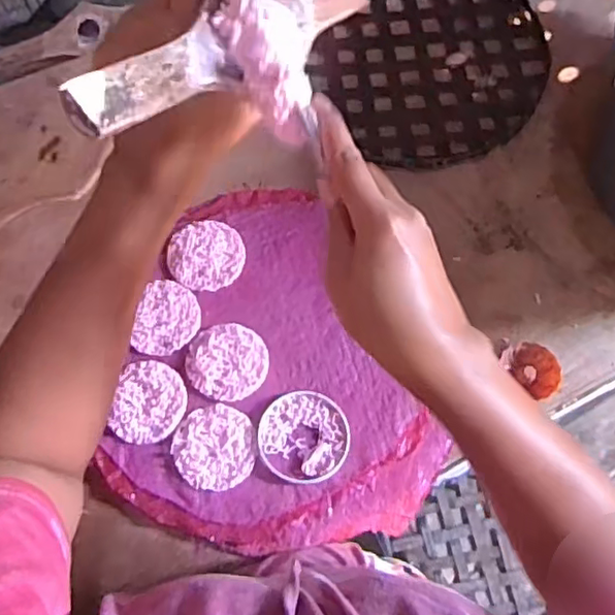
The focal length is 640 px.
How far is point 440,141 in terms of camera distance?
30.72 inches

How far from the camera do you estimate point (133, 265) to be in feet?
1.310

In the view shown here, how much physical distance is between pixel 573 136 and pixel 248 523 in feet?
1.963

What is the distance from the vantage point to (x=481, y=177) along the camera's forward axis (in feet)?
2.515

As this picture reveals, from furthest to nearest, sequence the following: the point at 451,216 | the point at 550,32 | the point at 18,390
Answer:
1. the point at 550,32
2. the point at 451,216
3. the point at 18,390

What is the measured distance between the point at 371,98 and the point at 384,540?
77.5 cm

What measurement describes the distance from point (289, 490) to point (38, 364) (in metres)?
0.300

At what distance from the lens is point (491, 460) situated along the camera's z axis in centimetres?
37.0

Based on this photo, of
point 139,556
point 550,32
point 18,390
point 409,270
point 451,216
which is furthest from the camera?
point 550,32

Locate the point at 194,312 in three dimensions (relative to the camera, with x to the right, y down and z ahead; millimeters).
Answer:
(-119, 5, 676)

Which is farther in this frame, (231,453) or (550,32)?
(550,32)

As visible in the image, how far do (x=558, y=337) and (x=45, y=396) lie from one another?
52.4 centimetres

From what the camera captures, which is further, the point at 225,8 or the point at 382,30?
the point at 382,30

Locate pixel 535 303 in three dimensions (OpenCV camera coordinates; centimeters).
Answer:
(25.0, -0.4, 70.5)

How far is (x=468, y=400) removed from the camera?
35.2 centimetres

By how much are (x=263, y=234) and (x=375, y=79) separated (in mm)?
269

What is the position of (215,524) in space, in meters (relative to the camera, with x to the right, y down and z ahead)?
(-0.085, 0.200, 0.592)

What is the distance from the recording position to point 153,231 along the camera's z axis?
1.307 feet

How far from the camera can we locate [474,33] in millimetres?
845

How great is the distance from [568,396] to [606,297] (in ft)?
0.424

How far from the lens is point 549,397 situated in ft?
2.104

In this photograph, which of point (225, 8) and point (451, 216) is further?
point (451, 216)

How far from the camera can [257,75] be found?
337mm
